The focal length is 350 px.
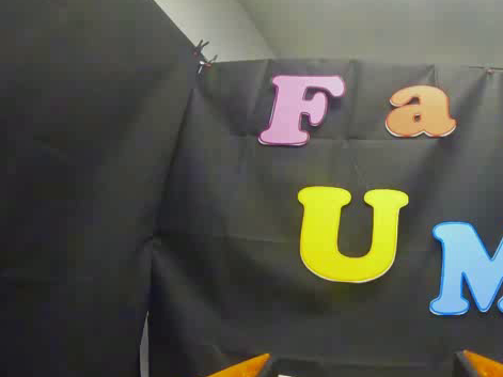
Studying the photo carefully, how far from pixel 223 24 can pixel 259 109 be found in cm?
140.2

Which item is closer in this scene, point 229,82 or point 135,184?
point 135,184

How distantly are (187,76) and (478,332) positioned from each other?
133.4cm

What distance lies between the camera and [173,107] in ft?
3.863

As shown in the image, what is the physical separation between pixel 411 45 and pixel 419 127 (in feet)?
5.659

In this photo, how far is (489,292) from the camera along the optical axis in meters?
0.705

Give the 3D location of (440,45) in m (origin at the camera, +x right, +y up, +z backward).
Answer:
(1.270, 1.266, -2.108)

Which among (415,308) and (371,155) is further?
(371,155)

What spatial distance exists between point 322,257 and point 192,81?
0.871 meters

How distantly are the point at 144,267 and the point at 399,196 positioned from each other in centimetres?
78.0

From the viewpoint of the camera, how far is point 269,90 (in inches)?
48.10

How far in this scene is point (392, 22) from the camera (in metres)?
2.109

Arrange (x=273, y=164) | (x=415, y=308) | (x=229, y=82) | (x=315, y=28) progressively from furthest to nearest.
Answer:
(x=315, y=28) → (x=229, y=82) → (x=273, y=164) → (x=415, y=308)

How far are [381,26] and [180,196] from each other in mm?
2063

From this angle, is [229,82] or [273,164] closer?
[273,164]

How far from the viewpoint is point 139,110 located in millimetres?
1044

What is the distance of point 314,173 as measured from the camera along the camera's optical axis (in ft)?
3.341

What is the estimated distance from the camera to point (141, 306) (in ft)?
3.120

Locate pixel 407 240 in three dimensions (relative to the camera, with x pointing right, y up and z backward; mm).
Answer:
(405, -157, -843)

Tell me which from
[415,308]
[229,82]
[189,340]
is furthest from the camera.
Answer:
[229,82]

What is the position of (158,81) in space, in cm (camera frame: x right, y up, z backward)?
(-33.7, 40.7, -111.4)

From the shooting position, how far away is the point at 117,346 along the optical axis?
83.5cm

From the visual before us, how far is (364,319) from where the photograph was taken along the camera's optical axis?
31.13 inches
